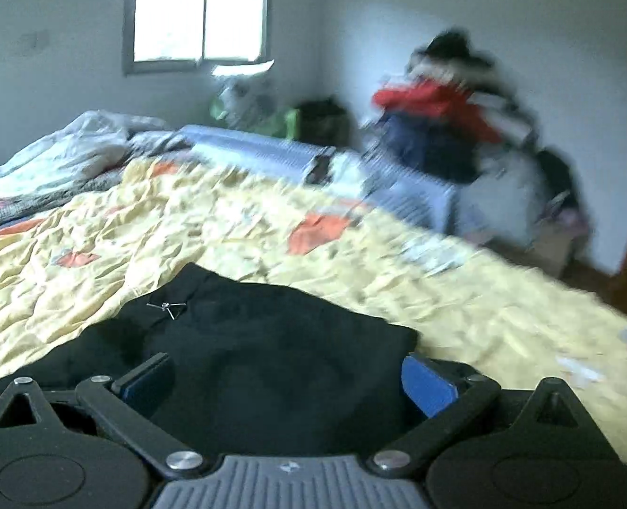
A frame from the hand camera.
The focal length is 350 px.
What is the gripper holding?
The gripper doesn't appear to be holding anything, though a black garment lies just in front of it.
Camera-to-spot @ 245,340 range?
Around 11.0in.
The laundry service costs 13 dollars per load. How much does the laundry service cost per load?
The laundry service costs 13 dollars per load.
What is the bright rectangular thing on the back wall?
A window
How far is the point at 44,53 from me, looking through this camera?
Around 51.1in.
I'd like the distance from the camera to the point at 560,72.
Around 61.6in.
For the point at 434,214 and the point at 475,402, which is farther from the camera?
The point at 434,214.
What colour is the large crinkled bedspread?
Pale yellow with orange patches
